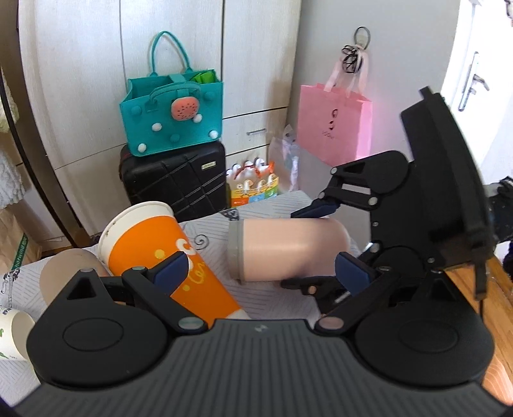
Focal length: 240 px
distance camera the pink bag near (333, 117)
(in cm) 74.8 cm
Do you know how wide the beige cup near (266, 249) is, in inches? 2.2 in
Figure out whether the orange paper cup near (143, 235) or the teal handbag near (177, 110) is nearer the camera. the orange paper cup
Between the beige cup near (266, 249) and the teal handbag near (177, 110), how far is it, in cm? 51.3 cm
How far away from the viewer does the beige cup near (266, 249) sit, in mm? 202 mm
